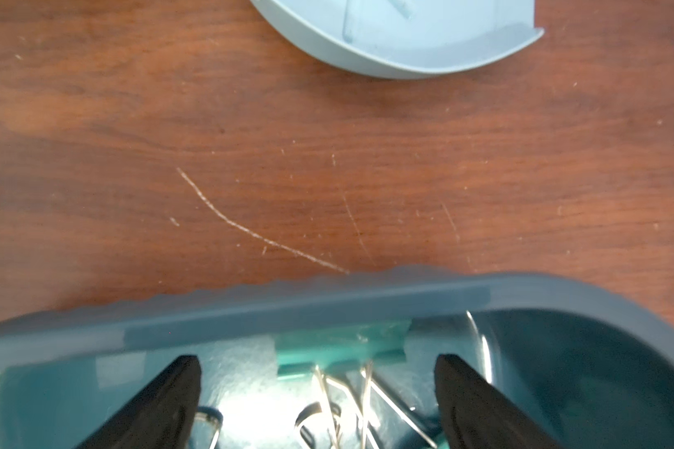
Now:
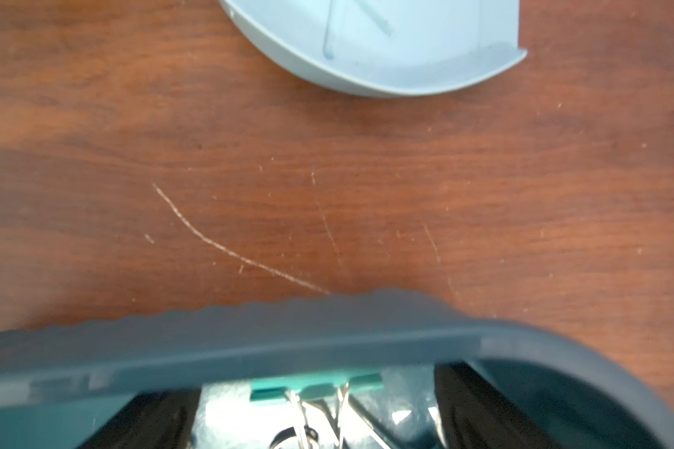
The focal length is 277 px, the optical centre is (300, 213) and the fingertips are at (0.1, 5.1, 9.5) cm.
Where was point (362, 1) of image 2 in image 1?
out of view
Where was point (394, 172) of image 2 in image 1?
[412, 153]
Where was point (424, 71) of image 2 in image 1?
[442, 52]
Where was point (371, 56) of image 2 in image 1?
[390, 38]
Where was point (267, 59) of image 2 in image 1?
[289, 43]
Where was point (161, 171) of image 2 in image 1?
[186, 155]
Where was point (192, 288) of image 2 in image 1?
[217, 270]
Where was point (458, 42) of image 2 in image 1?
[475, 23]
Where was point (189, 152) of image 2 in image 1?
[212, 136]
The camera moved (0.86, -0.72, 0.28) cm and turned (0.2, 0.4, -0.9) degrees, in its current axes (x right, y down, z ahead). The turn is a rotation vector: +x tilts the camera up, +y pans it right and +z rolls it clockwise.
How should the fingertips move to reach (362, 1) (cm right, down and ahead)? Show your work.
Match in image 1: out of view, so can't triangulate
Depth by eye ≈ 10.9 cm
Right of the camera ≈ 2.4 cm
Down from the camera ≈ -7.8 cm
From the fingertips = (right, down, depth) - fingertips = (2.4, -7.8, 10.9) - (0.1, 5.1, 9.5) = (2.3, -12.9, 1.4) cm
Between the fingers? no
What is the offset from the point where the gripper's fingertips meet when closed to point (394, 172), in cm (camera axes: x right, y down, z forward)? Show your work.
Match in image 1: (412, 153)
Lens distortion: small
Without the rotation = (412, 153) rotated by (-0.2, -0.4, 0.9) degrees = (411, 156)
Parallax in x = 411 - 394 = 17 px
Pixels from centre = 411 - 300 = 111 px
Depth = (focal length * move right - pixels from centre * move ahead) / parallax = (277 * 0.86 - 111 * 0.28) / 17 = (238.22 - 31.08) / 17 = 207.14 / 17 = 12.2 cm
Right of the camera = (x - centre x) * depth / focal length = (394 - 300) * 12.2 / 277 = 4.1 cm
Down from the camera = (y - centre y) * depth / focal length = (172 - 213) * 12.2 / 277 = -1.8 cm
From the fingertips = (right, down, depth) - fingertips = (4.1, -1.8, 12.2) - (0.1, 5.1, 9.5) = (4.0, -6.9, 2.7) cm
Between the fingers? no
